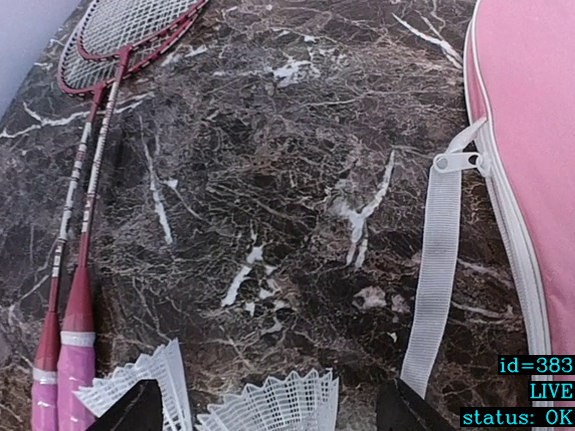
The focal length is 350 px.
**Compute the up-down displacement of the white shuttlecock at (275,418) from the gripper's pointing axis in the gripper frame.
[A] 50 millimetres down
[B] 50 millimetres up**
[A]

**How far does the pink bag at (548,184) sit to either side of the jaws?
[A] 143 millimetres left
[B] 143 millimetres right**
[B]

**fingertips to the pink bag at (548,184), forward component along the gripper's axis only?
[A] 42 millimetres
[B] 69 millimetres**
[B]

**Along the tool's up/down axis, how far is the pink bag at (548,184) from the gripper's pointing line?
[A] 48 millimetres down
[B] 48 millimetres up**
[B]

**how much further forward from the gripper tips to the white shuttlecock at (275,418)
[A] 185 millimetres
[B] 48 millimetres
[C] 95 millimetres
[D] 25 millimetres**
[D]

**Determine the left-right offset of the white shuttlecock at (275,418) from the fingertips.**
3 millimetres right

